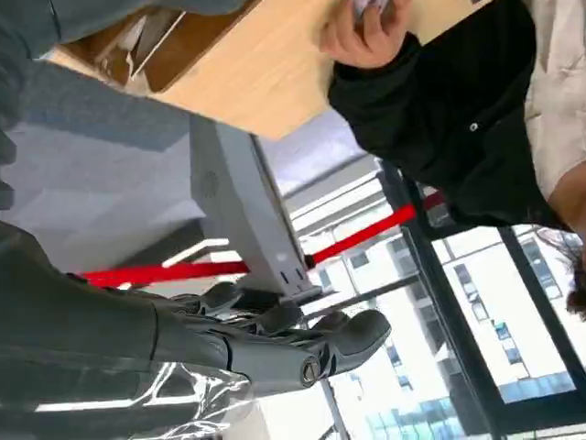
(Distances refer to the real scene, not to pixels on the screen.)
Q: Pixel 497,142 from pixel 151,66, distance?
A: about 614 mm
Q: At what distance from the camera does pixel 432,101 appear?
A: about 691 mm
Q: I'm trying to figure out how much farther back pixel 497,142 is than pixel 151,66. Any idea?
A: about 428 mm
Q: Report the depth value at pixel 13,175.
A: about 1851 mm
